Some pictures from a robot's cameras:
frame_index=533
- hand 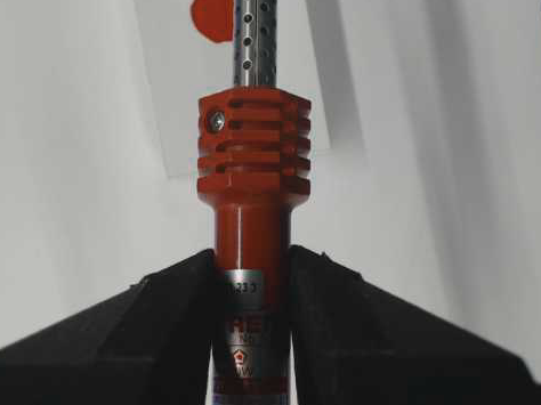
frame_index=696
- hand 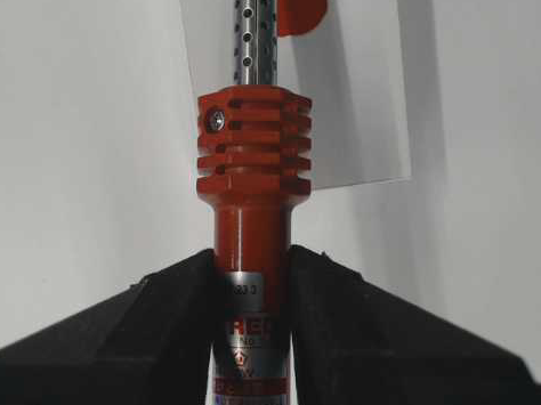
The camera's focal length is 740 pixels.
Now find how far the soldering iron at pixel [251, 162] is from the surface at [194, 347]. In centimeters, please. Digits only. 4.4
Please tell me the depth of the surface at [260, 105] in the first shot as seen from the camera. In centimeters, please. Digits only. 15.2
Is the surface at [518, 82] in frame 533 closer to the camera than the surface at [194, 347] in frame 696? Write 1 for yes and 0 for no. 0
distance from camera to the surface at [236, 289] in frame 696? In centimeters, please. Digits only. 15.0
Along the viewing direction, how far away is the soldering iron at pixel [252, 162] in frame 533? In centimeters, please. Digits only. 15.0
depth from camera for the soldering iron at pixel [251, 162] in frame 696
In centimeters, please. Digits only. 14.9
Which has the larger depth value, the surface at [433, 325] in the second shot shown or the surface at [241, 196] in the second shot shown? surface at [241, 196] in the second shot shown
